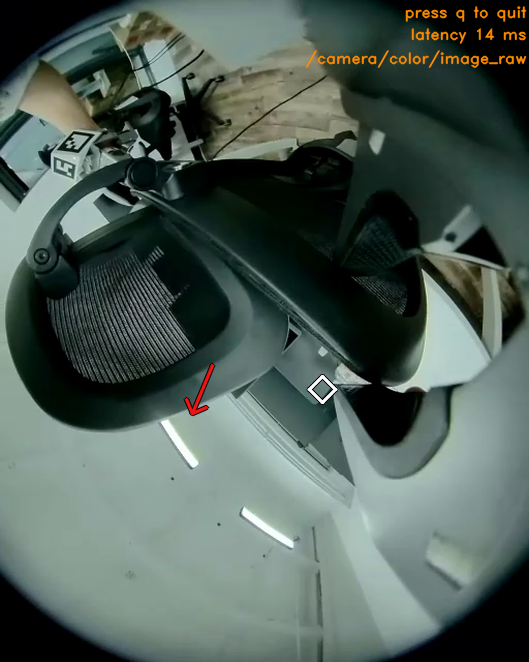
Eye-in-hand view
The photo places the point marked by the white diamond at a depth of 0.64 meters.
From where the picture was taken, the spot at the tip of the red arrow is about 2.69 meters away.
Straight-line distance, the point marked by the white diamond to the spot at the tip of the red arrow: 2.95 meters.
